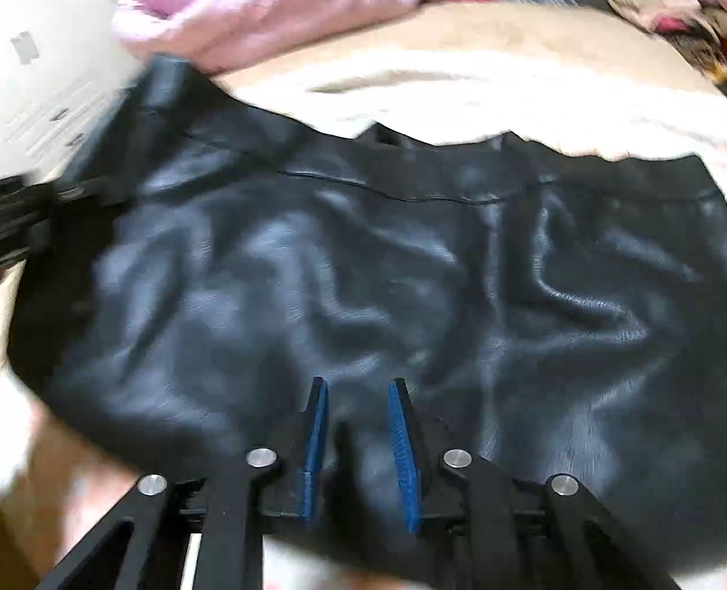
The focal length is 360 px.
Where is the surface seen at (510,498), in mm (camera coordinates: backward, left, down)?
(-60, -31, 42)

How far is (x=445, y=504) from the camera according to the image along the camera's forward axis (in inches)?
2.40

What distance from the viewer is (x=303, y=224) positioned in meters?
0.18

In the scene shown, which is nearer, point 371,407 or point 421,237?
point 371,407

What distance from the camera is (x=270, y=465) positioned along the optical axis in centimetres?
6.7

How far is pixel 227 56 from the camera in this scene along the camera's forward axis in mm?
757

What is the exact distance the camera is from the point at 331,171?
227mm

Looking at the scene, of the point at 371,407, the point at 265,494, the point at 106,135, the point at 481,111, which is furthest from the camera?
the point at 481,111

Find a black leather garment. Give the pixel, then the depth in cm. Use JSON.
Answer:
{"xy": [418, 292], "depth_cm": 15.3}

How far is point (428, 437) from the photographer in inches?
3.23

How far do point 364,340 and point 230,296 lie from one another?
6.9cm

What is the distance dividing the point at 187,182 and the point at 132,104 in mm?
72

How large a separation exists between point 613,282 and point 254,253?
0.572 feet

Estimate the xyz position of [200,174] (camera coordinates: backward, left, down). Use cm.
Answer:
(-19.6, 10.0, -7.5)

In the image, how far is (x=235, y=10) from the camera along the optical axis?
0.64m

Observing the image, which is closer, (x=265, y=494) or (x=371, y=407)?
(x=265, y=494)

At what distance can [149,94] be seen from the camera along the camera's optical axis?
17.5cm

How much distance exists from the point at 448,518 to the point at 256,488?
0.04 meters
